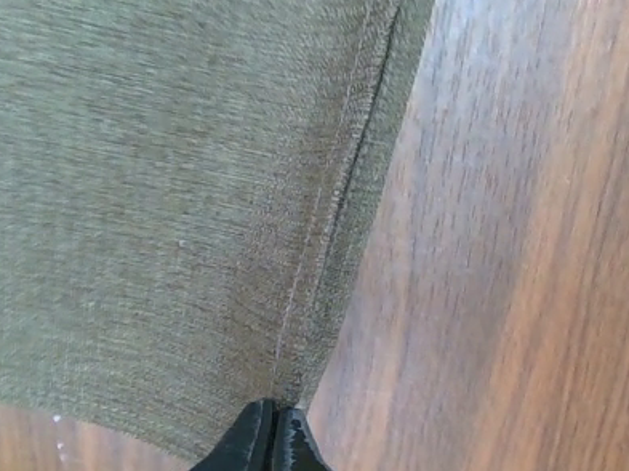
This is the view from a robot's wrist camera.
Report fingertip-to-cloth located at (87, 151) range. 86 mm
